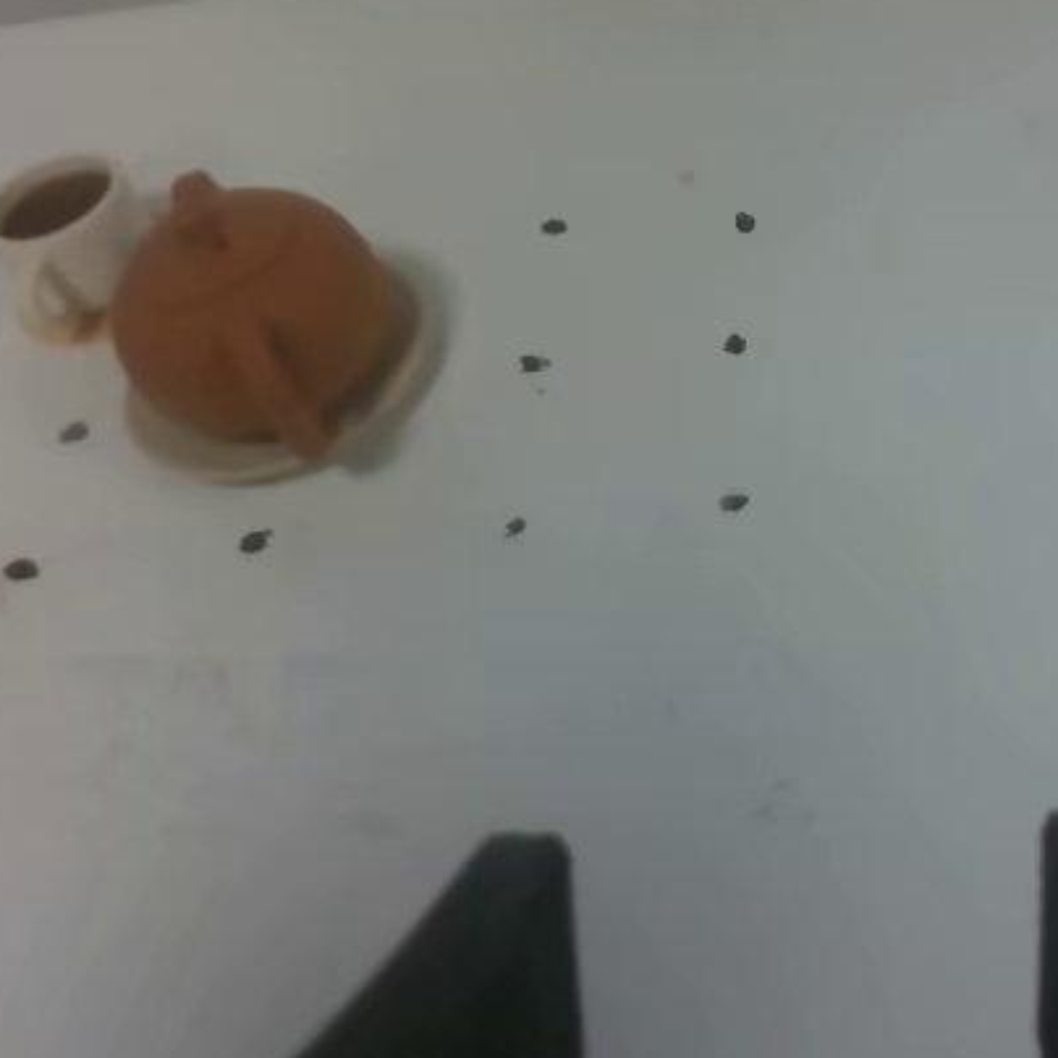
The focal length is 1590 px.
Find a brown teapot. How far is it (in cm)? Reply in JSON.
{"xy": [255, 302], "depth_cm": 49.8}
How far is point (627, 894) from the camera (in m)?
0.41
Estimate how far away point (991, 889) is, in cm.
39.9
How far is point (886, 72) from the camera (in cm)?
61.6
